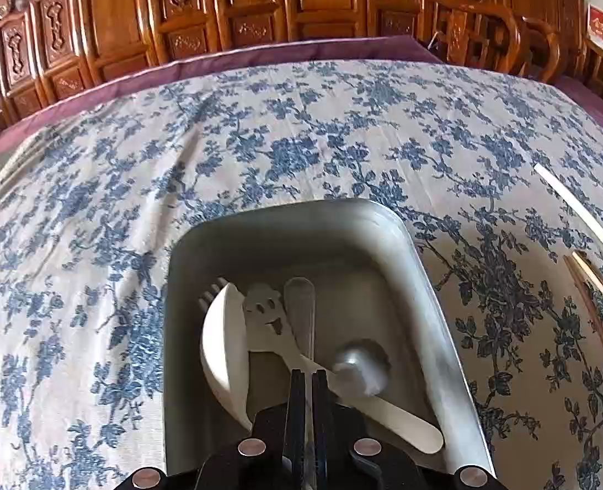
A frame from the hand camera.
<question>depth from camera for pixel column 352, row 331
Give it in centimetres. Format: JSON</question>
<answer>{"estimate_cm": 18.9}</answer>
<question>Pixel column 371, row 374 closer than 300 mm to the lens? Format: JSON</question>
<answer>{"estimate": true}</answer>
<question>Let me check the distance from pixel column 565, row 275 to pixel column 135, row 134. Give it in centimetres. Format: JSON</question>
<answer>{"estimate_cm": 48.0}</answer>
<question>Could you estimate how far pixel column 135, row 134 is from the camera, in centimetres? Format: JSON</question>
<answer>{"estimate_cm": 38.1}</answer>
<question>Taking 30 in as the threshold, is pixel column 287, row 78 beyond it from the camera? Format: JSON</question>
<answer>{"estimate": false}</answer>
